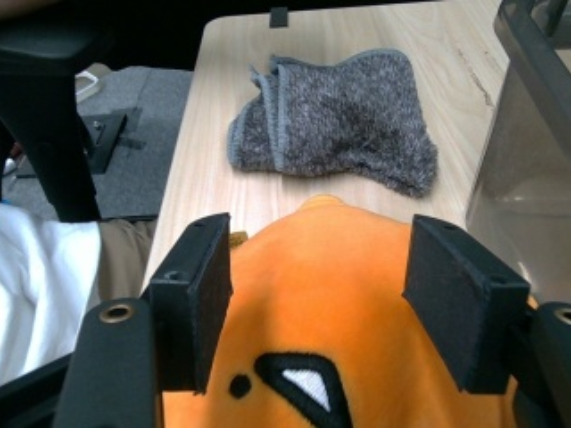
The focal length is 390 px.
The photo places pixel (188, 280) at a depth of 6.9 cm.
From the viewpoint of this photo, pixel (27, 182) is 126.5 cm away.
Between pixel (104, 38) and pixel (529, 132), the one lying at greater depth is pixel (104, 38).
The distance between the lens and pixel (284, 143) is 25.9 cm.
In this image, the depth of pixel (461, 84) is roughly 34.5 cm.
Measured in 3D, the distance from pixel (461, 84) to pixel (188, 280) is 34.9 cm.
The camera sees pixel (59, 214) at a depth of 53.0 cm.
